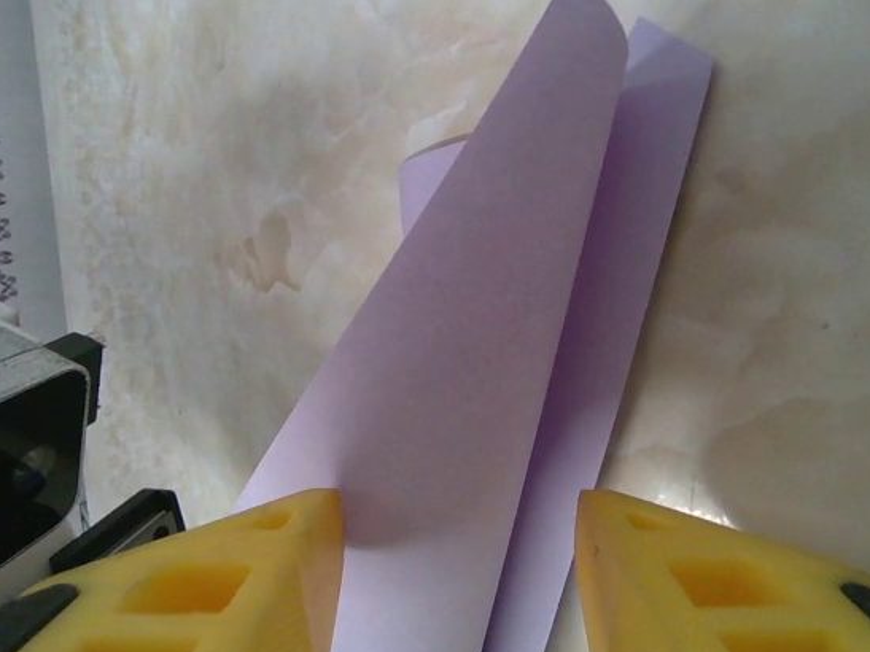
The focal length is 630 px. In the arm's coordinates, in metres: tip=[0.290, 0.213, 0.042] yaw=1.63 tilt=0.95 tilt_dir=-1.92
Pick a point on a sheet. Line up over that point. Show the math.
Sheet: pixel (487, 376)
Going straight down, the gripper lands at: (470, 517)
Error right in the image ≈ 0.001 m
Error up in the image ≈ 0.022 m
Image right, in the arm's axes = (cos(yaw), sin(yaw)) = (cos(1.63), sin(1.63)) = (-0.059, 0.998)
Image up, in the arm's axes = (-sin(yaw), cos(yaw)) = (-0.998, -0.059)
Move = error right * image right + error up * image up = 0.001 * (-0.059, 0.998) + 0.022 * (-0.998, -0.059) = (-0.022, 0.000) m
Goal = tip + move = (0.290, 0.213) + (-0.022, 0.000) = (0.268, 0.213) m
Distance to move = sqrt((-0.022)^2 + 0.000^2) = 0.022 m
Lined up before moving (within 0.02 m)? 0.022 >= 0.02, so no
